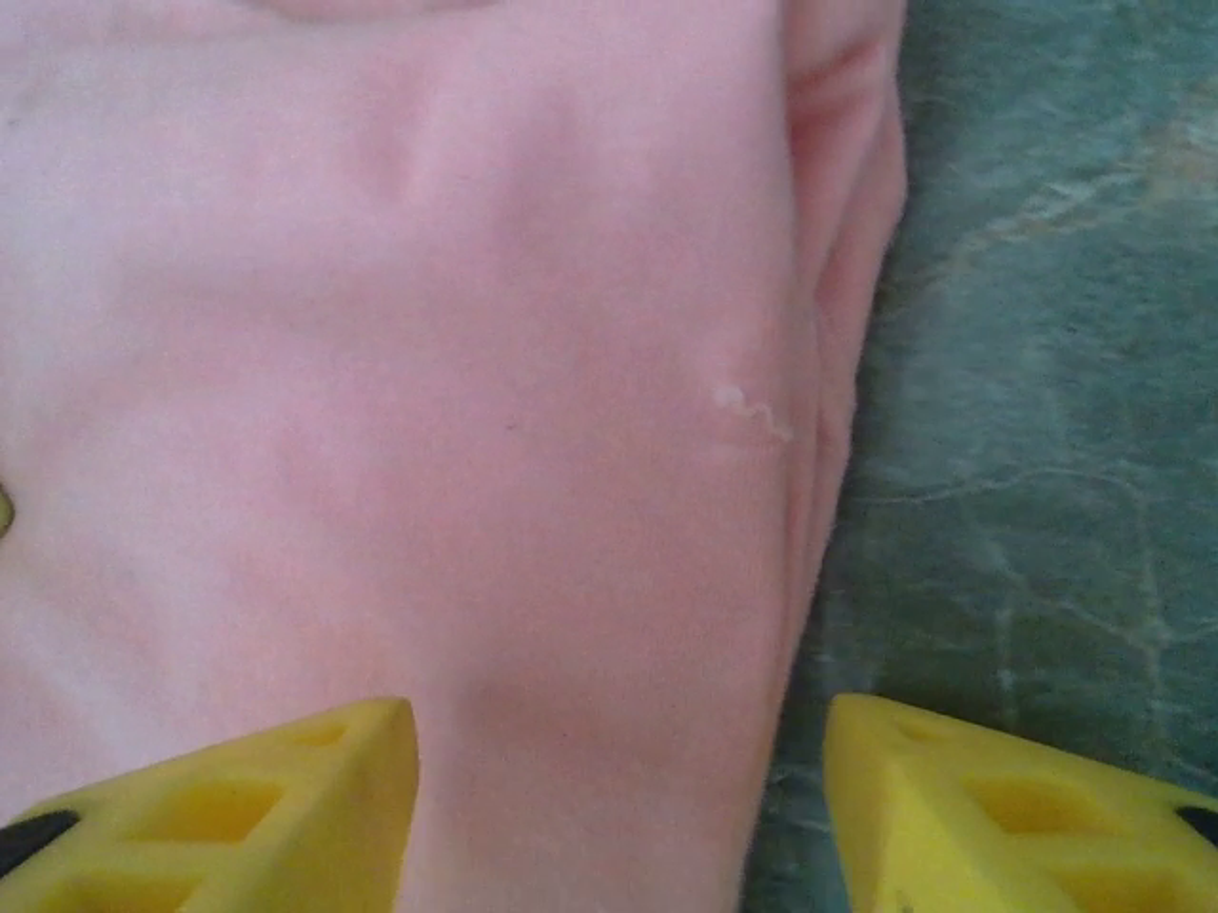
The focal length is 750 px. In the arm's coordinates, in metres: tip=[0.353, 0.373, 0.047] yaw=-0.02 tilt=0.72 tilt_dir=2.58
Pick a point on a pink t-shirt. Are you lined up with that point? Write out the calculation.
Pink t-shirt: at (440, 381)
Spot straight below the gripper: (639, 717)
Error right in the picture ≈ -0.030 m
Error up in the picture ≈ 0.043 m
Picture right, in the arm's axes = (cos(yaw), sin(yaw)) = (cos(-0.02), sin(-0.02)) = (1.000, -0.020)
Picture up, in the arm's axes = (-sin(yaw), cos(yaw)) = (0.020, 1.000)
Move = error right × picture right + error up × picture up = -0.030 × (1.000, -0.020) + 0.043 × (0.020, 1.000) = (-0.029, 0.044) m
Target = tip + move = (0.353, 0.373) + (-0.029, 0.044) = (0.324, 0.417) m
Length of the move = √((-0.029)² + 0.044²) = 0.053 m
Lined up (within 0.02 m)? 0.053 ≥ 0.02, so no
